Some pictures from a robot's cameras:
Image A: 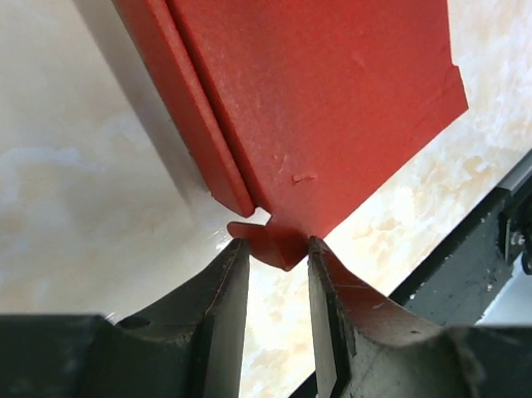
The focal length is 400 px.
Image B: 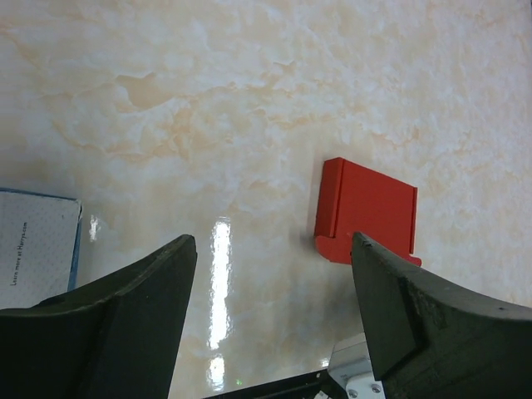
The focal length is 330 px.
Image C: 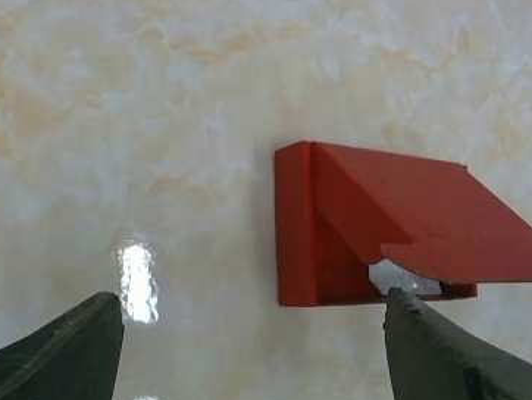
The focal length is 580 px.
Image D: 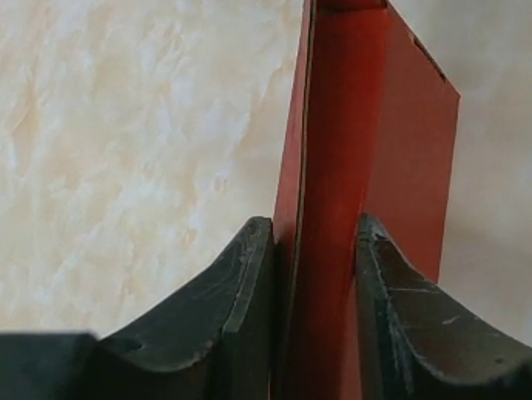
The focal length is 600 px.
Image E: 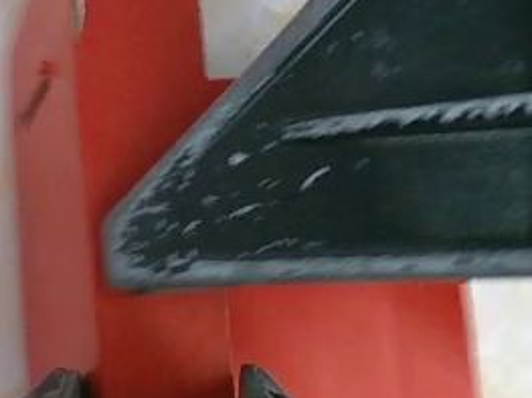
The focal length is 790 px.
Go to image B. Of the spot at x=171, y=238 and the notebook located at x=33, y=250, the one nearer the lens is the notebook located at x=33, y=250.
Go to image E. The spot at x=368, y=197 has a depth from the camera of 127 mm.
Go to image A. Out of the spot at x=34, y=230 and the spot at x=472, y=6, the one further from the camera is the spot at x=472, y=6.
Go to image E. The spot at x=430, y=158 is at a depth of 126 mm.
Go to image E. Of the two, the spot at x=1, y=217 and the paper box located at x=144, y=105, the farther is the spot at x=1, y=217.
